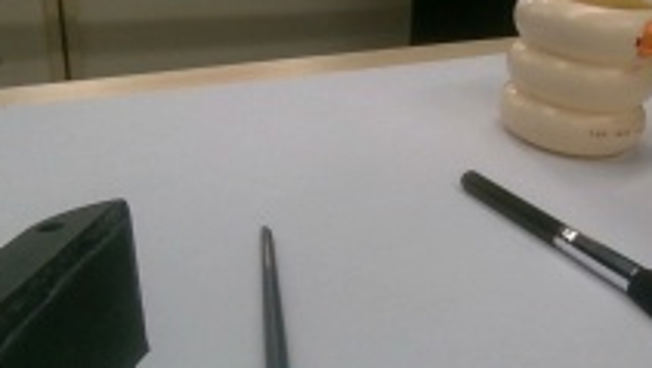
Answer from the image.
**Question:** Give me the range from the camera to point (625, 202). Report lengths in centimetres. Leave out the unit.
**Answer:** 37.9

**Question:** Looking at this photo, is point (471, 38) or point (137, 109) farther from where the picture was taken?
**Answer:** point (471, 38)

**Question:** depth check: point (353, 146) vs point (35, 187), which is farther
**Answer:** point (353, 146)

